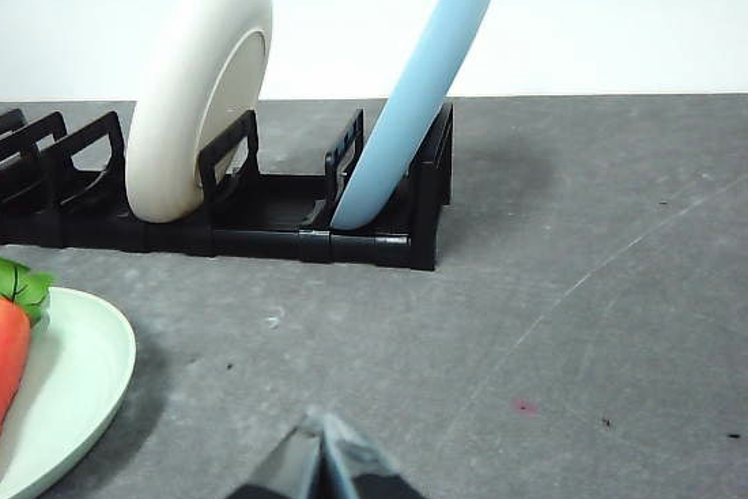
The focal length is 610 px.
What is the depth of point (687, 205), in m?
0.453
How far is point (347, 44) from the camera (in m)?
0.732
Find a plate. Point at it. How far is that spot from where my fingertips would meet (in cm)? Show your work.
Where the fingertips would meet: at (323, 427), depth: about 13.4 cm
Plate: at (414, 104), depth: about 33.3 cm
Ahead = object depth - fingertip depth = 33.3 - 13.4 = 19.9 cm
Right of the fingertips: about 4.9 cm
Down from the fingertips: about -13.7 cm
Total distance = sqrt(ahead^2 + right^2 + down^2) = sqrt(19.9^2 + 4.9^2 + (-13.7)^2) = 24.7 cm
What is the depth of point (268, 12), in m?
0.434
